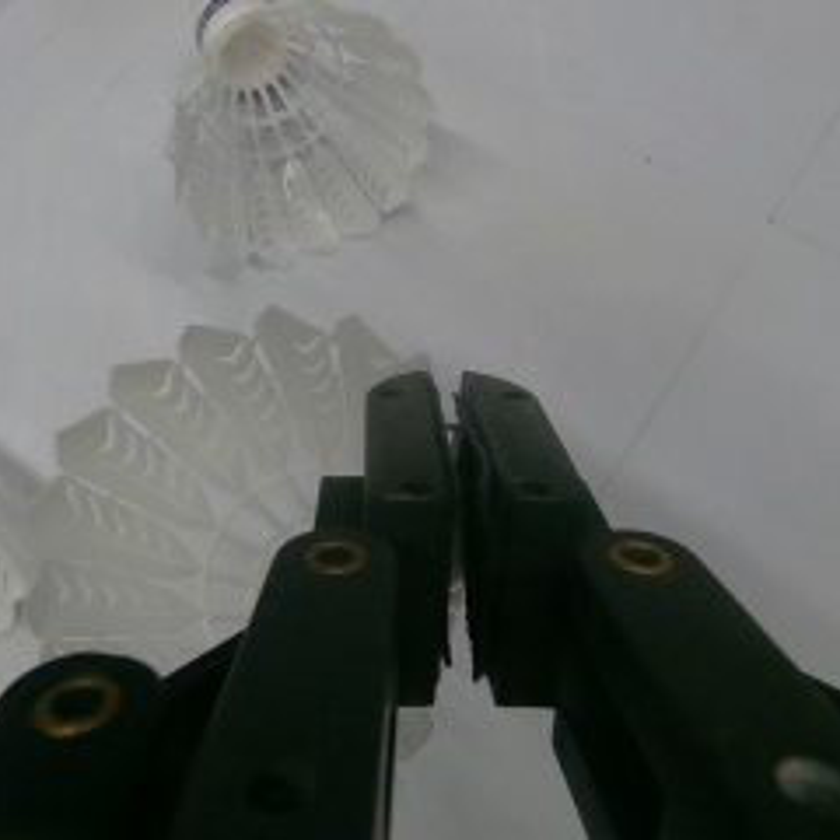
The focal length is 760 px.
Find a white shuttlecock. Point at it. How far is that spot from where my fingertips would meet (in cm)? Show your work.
Where the fingertips would meet: at (444, 464), depth ≈ 11.2 cm
White shuttlecock: at (278, 197), depth ≈ 20.7 cm
Forward = object depth − fingertip depth = 20.7 − 11.2 = 9.5 cm
Right of the fingertips ≈ -3.8 cm
Down from the fingertips ≈ -6.7 cm
Distance = √(forward² + right² + down²) = √(9.5² + (-3.8)² + (-6.7)²) = 12.2 cm
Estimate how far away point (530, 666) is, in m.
0.08
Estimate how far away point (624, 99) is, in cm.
21.3
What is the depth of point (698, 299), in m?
0.19
